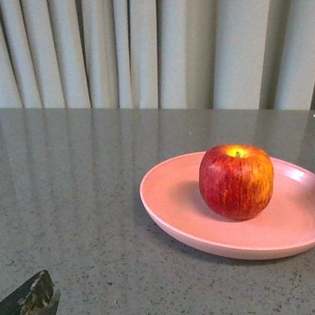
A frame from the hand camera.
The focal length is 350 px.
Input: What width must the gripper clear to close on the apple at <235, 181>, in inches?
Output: I'd estimate 2.6in.
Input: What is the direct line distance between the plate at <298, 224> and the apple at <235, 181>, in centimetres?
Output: 8.1cm or so.
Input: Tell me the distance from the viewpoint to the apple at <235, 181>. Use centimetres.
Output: 29.5cm or so.
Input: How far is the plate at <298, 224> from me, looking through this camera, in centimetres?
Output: The depth is 32.3cm.
